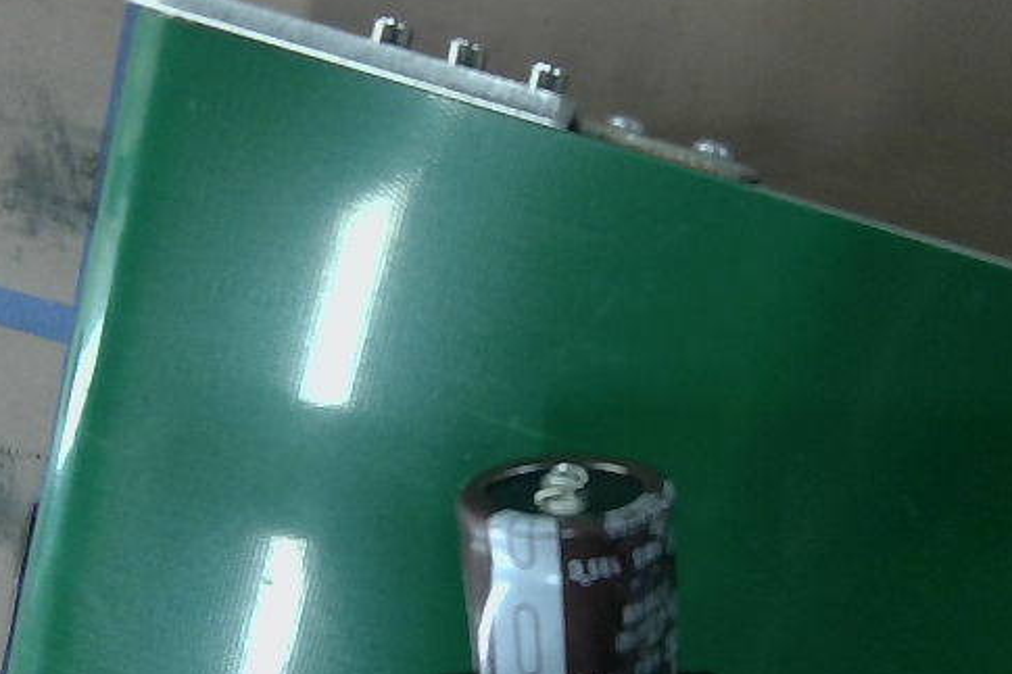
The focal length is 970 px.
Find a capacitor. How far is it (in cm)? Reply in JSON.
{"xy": [566, 537], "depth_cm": 12.0}
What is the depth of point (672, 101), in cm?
22.7
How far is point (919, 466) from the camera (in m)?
0.168
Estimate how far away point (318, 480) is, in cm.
17.9
